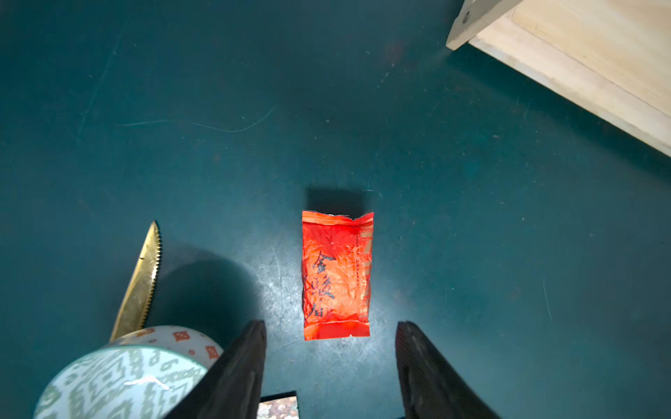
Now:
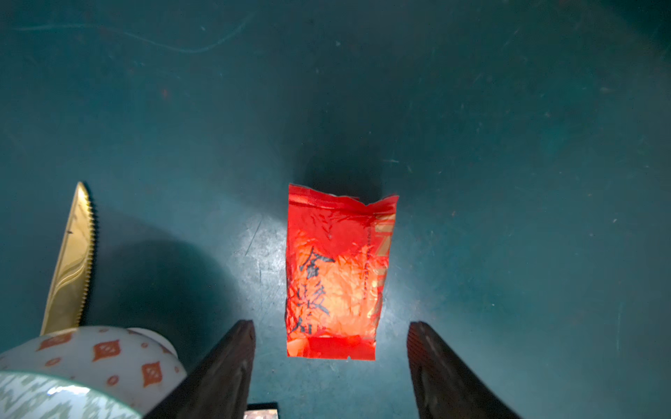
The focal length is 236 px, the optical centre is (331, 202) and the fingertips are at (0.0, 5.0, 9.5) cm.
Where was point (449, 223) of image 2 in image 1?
[412, 230]
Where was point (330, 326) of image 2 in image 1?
[335, 308]
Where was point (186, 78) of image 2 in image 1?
[231, 147]
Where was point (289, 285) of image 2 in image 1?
[305, 281]
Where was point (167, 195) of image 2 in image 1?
[214, 226]
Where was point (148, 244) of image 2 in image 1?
[198, 264]
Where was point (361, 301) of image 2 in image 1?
[356, 286]
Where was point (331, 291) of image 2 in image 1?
[335, 281]
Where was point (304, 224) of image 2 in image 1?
[313, 236]
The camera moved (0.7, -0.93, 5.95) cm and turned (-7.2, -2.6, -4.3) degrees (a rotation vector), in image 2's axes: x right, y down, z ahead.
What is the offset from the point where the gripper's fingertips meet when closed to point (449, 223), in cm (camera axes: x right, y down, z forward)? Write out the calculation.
Same point in image 1: (412, 230)
Lens distortion: small
With the camera's turn undone = (412, 230) rotated by (7.2, 2.6, 4.3) degrees = (422, 207)
Shift in x = 422 - 449 = -27 px
Pixels from centre = 422 - 331 = 91 px
Depth = (focal length · move right - pixels from centre · move ahead) / shift = (236 · 0.7 - 91 · 5.95) / (-27) = (165.2 - 541.45) / (-27) = -376.25 / (-27) = 13.9 cm
Right of the camera = (x - centre x) · depth / focal length = (449 - 331) · 13.9 / 236 = 7.0 cm
Down from the camera = (y - centre y) · depth / focal length = (223 - 202) · 13.9 / 236 = 1.2 cm
Offset = (right, down, depth) - fingertips = (7.0, 1.2, 13.9) - (0.0, 5.0, 9.5) = (7.0, -3.8, 4.4) cm
Between the fingers? no
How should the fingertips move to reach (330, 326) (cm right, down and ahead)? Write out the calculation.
Same point in image 1: (335, 308)
Lens distortion: small
With the camera's turn undone = (335, 308) rotated by (7.2, 2.6, 4.3) degrees = (339, 275)
Shift in y = 275 - 326 = -51 px
Pixels from centre = 275 - 202 = 73 px
Depth = (focal length · move down - pixels from centre · move ahead) / shift = (236 · (-0.93) - 73 · 5.95) / (-51) = (-219.48 - 434.35) / (-51) = -653.83 / (-51) = 12.8 cm
Right of the camera ≈ -0.1 cm
Down from the camera ≈ 6.4 cm
Offset = (right, down, depth) - fingertips = (-0.1, 6.4, 12.8) - (0.0, 5.0, 9.5) = (-0.1, 1.4, 3.3) cm
Between the fingers? no
